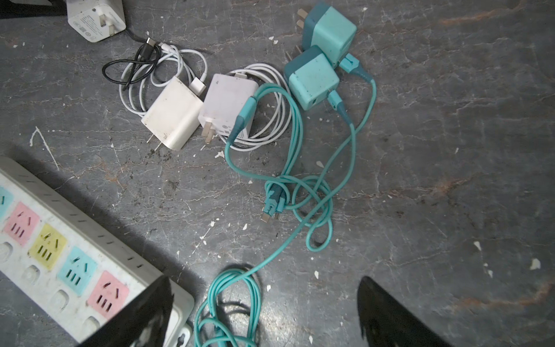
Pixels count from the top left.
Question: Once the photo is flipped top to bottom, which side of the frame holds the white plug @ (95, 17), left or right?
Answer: left

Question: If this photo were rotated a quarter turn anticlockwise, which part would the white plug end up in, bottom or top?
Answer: bottom

